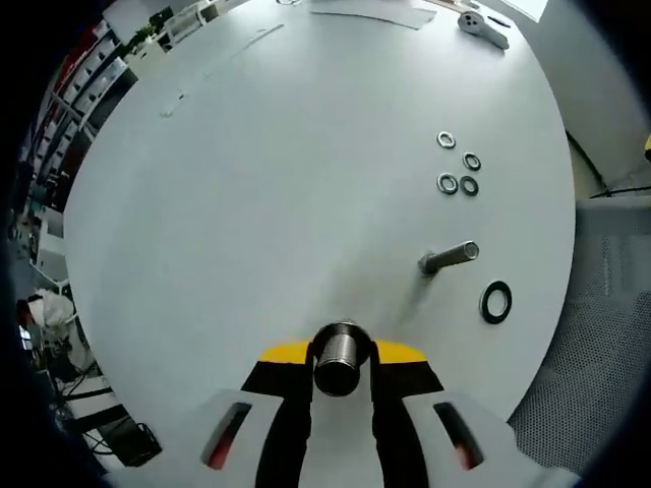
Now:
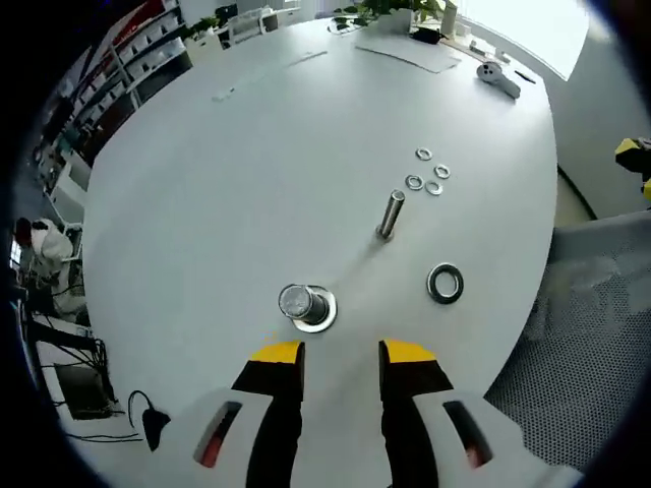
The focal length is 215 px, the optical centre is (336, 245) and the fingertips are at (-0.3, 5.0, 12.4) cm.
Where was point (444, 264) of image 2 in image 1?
[494, 281]
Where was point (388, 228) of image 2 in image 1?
[437, 266]
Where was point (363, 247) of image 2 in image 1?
[409, 289]
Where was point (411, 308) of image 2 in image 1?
[467, 334]
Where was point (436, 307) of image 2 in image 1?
[490, 328]
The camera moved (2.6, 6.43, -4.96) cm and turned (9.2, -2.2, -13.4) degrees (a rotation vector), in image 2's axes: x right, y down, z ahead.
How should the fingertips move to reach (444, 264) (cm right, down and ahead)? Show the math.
Same point in image 1: (494, 281)
Lens distortion: too large to triangulate
Estimated depth ≈ 18.2 cm
Right of the camera ≈ 10.0 cm
Down from the camera ≈ 1.7 cm
From the fingertips = (right, down, depth) − fingertips = (10.0, 1.7, 18.2) − (-0.3, 5.0, 12.4) = (10.3, -3.3, 5.8) cm
Would closing now pinch that exact spot? no
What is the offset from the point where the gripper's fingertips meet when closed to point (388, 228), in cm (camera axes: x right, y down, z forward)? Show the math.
Same point in image 1: (437, 266)
Lens distortion: small
Without the rotation = (437, 266) rotated by (-9.2, 2.2, 13.4) degrees = (439, 328)
Shift in y = 328 − 228 = 100 px
Pixels from centre = 328 − 245 = 83 px
Depth = (focal length × move down − pixels from centre × move ahead) ÷ shift = (215 × 6.43 − 83 × (-4.96)) ÷ 100 = (1382.45 − (-411.68)) ÷ 100 = 1794.13 ÷ 100 = 17.9 cm
Right of the camera = (x − centre x) × depth ÷ focal length = (388 − 336) × 17.9 ÷ 215 = 4.3 cm
Down from the camera = (y − centre y) × depth ÷ focal length = (228 − 245) × 17.9 ÷ 215 = -1.4 cm
From the fingertips = (right, down, depth) − fingertips = (4.3, -1.4, 17.9) − (-0.3, 5.0, 12.4) = (4.6, -6.4, 5.5) cm
Would closing now pinch that exact spot? no
